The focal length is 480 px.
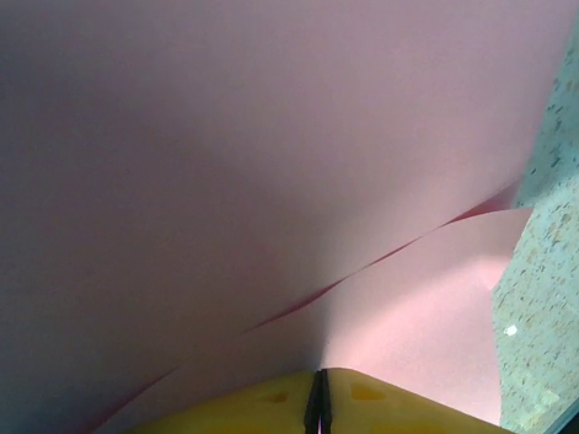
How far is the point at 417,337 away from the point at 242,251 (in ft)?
0.20

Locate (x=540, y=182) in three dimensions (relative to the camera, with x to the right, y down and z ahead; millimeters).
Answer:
(60, -8, 111)

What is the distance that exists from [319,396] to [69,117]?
61 mm

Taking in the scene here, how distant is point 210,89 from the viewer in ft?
0.17

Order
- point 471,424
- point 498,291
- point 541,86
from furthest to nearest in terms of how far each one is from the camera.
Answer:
point 498,291 → point 541,86 → point 471,424

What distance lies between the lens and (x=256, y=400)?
75mm

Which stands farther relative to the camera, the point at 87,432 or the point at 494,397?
the point at 494,397

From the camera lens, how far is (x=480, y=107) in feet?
0.27

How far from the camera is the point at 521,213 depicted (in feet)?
0.36

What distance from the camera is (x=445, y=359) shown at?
0.12 m

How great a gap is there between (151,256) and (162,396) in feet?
0.08

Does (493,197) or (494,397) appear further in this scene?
(494,397)

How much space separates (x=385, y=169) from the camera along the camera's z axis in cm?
7.5

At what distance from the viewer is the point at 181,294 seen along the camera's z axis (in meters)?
0.06

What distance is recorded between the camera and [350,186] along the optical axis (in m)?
0.07

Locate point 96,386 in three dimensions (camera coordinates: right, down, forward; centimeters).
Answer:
(-2.5, 2.2, 6.3)

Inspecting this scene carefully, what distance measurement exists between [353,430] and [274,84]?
0.05m

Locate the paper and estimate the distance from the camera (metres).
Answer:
(285, 106), 0.058 metres
